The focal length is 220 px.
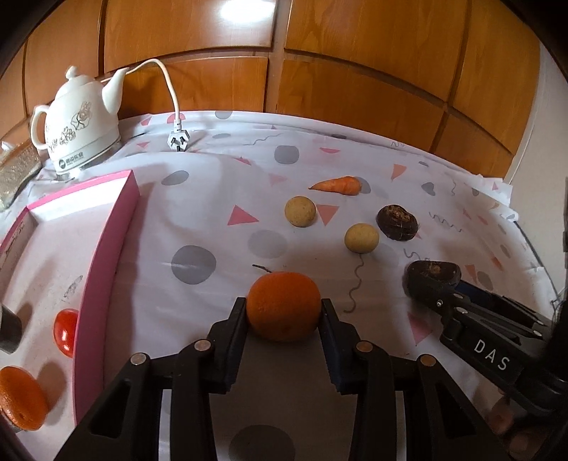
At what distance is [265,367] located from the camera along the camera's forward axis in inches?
3.95

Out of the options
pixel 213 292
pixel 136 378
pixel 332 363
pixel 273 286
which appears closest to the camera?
pixel 136 378

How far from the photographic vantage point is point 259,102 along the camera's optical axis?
337 millimetres

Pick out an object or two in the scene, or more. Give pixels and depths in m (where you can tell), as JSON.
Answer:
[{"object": "pink tray", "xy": [106, 245], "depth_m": 0.109}, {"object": "orange", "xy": [283, 305], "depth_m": 0.098}, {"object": "white kettle", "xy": [78, 122]}, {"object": "tomato", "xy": [65, 332]}]

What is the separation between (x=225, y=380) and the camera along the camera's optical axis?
0.210 feet

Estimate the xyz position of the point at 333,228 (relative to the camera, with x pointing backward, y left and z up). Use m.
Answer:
(-0.190, -0.046, 0.016)

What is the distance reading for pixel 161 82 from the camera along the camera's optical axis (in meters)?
0.280

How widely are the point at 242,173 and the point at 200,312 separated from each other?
0.521 ft

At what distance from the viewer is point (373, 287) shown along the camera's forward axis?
15.0 cm

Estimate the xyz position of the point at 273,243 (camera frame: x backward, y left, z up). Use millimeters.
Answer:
(-165, 6, 2)

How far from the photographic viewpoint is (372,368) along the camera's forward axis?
0.063 meters

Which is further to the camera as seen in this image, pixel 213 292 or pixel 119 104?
pixel 119 104

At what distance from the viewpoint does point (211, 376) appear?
6.4 centimetres

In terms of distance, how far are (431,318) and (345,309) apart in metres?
0.077

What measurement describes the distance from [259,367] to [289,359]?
0.017 meters

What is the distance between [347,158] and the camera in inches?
10.17

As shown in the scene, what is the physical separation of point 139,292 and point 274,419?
0.107m

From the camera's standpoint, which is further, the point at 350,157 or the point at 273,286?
the point at 350,157
